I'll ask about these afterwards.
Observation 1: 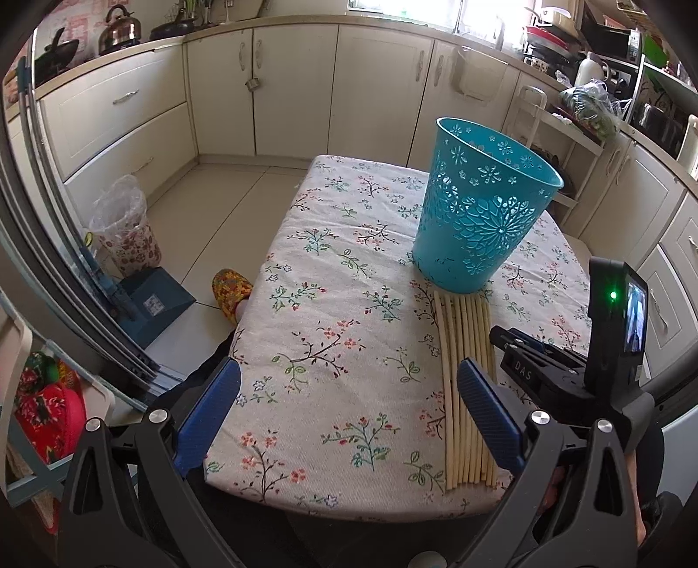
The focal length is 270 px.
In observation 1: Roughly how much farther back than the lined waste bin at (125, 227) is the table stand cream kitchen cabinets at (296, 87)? Approximately 32.0 cm.
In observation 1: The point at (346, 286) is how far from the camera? Approximately 27.0 cm.
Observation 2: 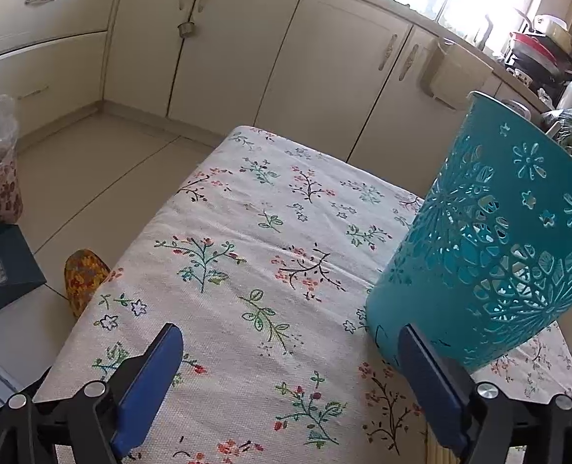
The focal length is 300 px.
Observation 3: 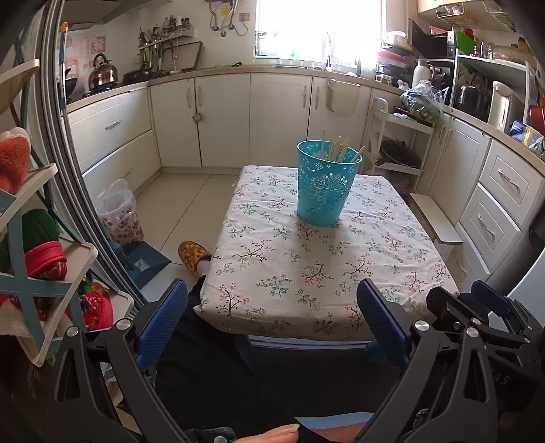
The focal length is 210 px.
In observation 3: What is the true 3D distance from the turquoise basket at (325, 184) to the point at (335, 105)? Approximately 88.8 cm.
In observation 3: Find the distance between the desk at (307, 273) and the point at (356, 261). Approximately 10.6 cm.
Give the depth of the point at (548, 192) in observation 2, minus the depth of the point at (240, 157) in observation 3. -131.2 cm.
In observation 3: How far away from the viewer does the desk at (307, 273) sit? Approximately 35.3 cm.
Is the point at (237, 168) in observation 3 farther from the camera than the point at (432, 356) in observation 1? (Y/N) Y.
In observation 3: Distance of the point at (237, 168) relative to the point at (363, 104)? Approximately 96.6 cm.
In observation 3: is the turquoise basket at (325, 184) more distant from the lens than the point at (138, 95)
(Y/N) N.
